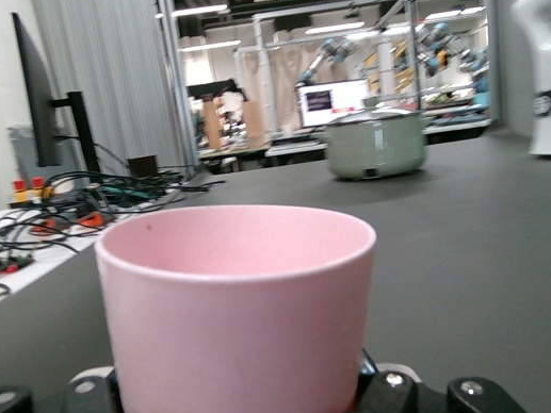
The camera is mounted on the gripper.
Between the cup seen at [240, 326] and the spot at pixel [194, 166], the one closer to the camera is the cup seen at [240, 326].
The image puts the spot at pixel [149, 365] at a depth of 8.5 cm.
The real-world distance between the cup seen at [240, 326] and the spot at pixel [15, 105] is approximately 265.5 cm.
The camera sees the spot at pixel [245, 325] at a depth of 7.8 cm.
